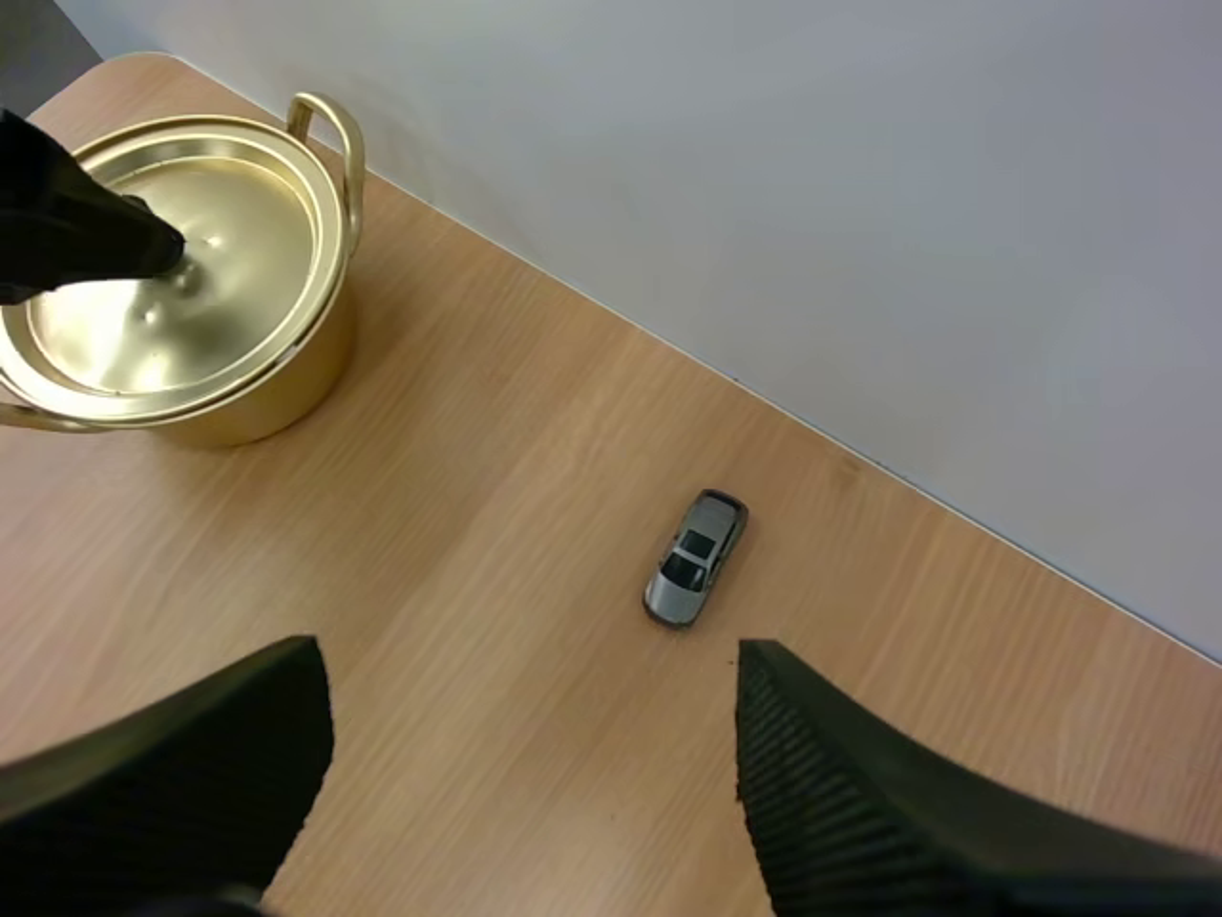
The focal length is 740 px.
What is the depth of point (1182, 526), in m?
0.267
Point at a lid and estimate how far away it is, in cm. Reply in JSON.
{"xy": [121, 352], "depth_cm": 32.1}
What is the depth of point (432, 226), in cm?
43.2
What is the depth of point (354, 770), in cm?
32.2
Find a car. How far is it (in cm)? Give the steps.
Location: (676, 593)
Edges: (662, 621), (728, 496)
Size in pixels = √((728 − 662)² + (621 − 496)²) = 141 px
Actual size ≈ 6.4 cm
Depth = focal length × actual size / size in pixels = 740 × 6.4 / 141 = 33.6 cm
